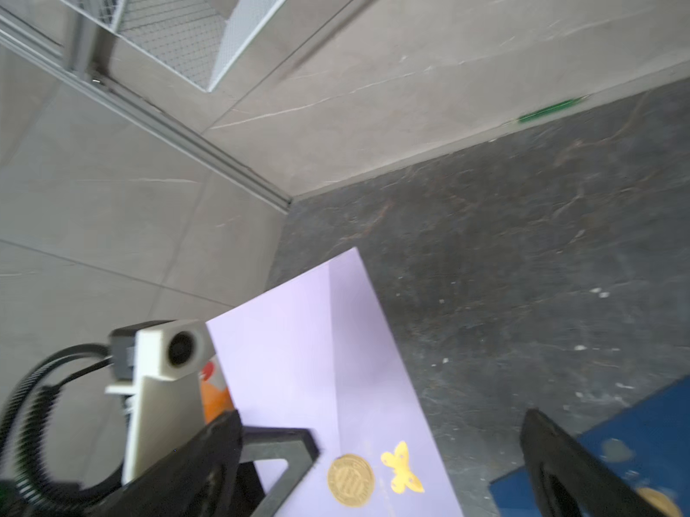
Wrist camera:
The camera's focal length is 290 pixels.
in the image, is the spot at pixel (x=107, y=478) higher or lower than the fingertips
lower
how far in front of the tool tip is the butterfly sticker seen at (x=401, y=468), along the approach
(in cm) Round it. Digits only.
2
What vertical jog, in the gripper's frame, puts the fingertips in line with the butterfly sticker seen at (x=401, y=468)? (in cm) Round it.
down 6
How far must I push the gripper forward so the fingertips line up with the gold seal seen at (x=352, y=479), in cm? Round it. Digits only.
2
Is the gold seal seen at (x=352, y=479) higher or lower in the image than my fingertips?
lower
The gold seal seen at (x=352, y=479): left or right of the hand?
left
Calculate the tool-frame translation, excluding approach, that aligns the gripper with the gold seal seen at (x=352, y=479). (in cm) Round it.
left 2, down 7
